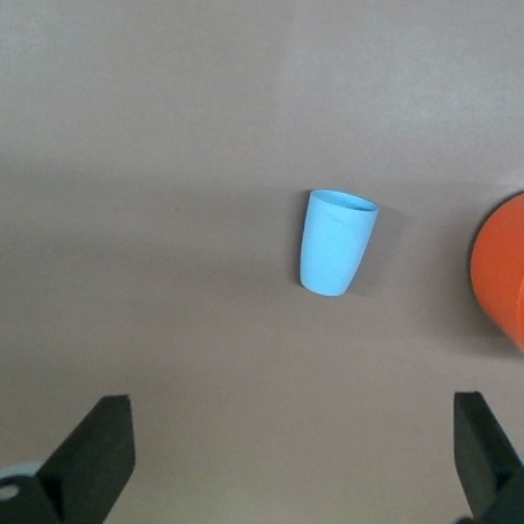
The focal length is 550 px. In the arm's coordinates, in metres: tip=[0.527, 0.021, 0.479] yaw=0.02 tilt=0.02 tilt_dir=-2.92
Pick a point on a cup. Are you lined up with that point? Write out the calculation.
Cup: at (341, 219)
Going straight down, the gripper lands at: (325, 211)
Error right in the picture ≈ 0.017 m
Error up in the picture ≈ -0.007 m
Picture right, in the arm's axes = (cos(yaw), sin(yaw)) = (cos(0.02), sin(0.02)) = (1.000, 0.020)
Picture up, in the arm's axes = (-sin(yaw), cos(yaw)) = (-0.020, 1.000)
Move = error right × picture right + error up × picture up = 0.017 × (1.000, 0.020) + (-0.007) × (-0.020, 1.000) = (0.017, -0.007) m
Goal = tip + move = (0.527, 0.021) + (0.017, -0.007) = (0.544, 0.014) m
Distance to move = √(0.017² + (-0.007)²) = 0.018 m
Lined up (within 0.02 m)? 0.018 < 0.02, so yes
